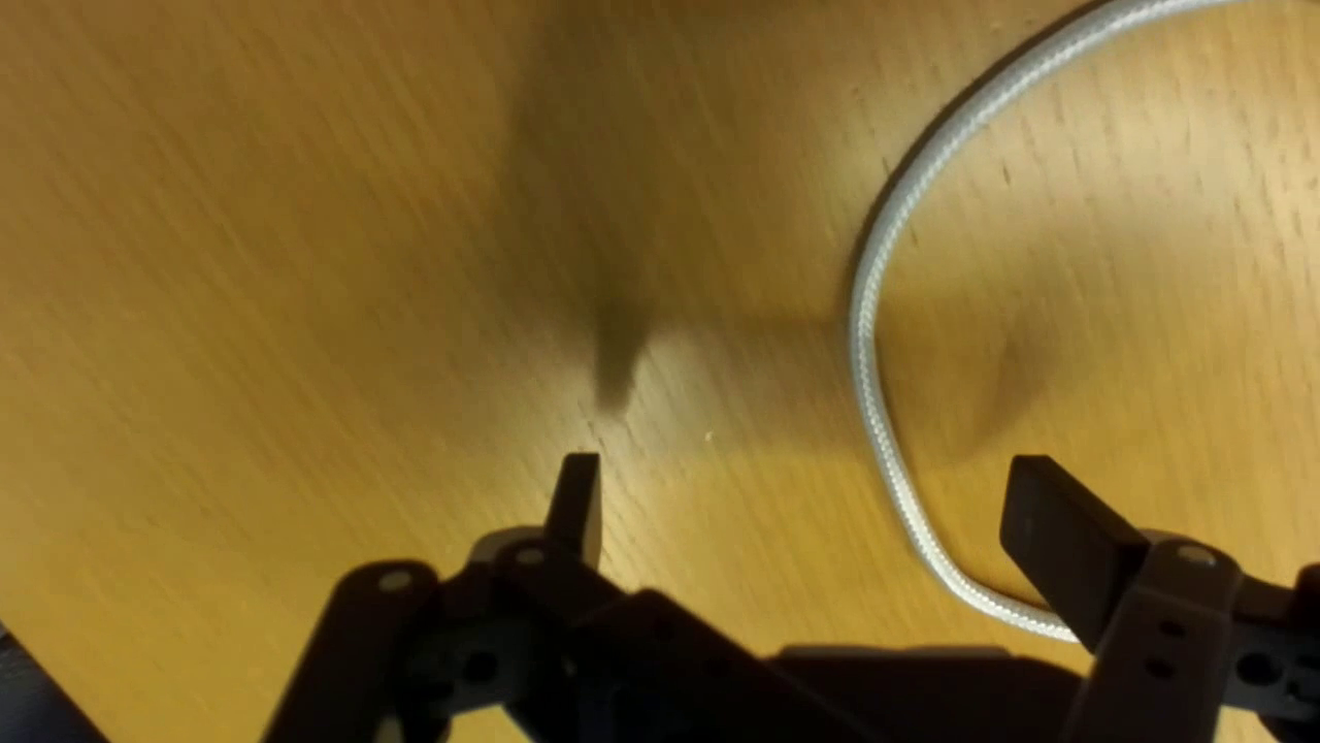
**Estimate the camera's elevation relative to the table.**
The camera is 16.6 cm above the table.

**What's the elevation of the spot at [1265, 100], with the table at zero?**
Relative to the table, the height of the spot at [1265, 100] is 0.0 cm.

